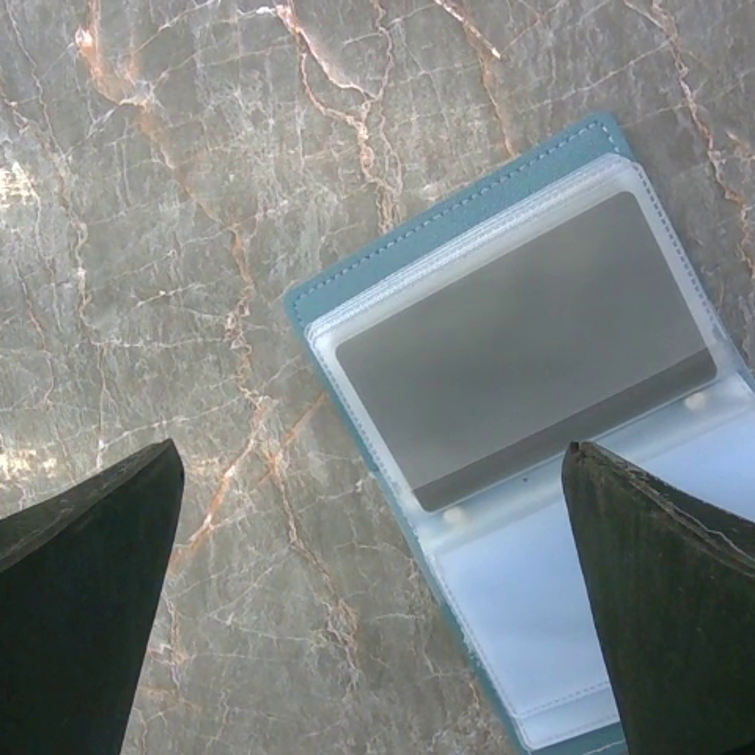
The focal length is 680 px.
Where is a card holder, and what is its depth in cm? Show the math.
Position in the image: (511, 331)
Edge pixels: (409, 539), (741, 360)
Size in the image = √((741 − 409)² + (539 − 360)²) = 377 px
Physical size ≈ 10.0 cm
Distance from the camera = focal length × physical size ÷ size in the image = 680 × 10.0 ÷ 377 = 18.0 cm
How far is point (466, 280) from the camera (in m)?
0.176
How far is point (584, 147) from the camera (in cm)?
17.7
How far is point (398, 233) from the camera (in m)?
0.193
